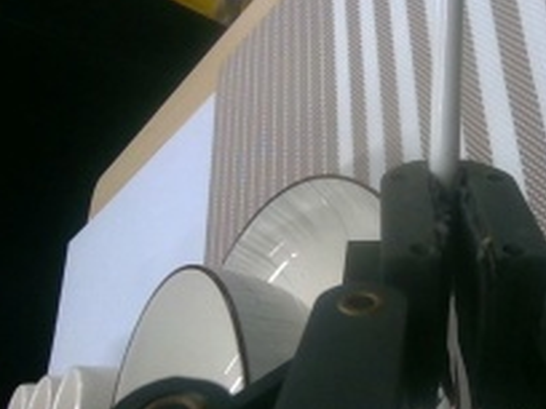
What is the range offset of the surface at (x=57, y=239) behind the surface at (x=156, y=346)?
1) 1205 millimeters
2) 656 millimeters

2

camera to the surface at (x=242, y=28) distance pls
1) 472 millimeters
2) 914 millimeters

1

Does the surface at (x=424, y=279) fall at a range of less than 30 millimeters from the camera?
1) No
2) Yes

1

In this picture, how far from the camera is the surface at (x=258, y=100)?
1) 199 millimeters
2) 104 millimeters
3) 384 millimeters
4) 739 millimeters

3

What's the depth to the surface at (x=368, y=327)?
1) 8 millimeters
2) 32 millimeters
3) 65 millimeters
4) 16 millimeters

3

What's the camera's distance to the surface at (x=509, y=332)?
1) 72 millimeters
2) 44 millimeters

1

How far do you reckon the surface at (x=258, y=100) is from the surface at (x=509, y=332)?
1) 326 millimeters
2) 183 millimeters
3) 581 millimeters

1

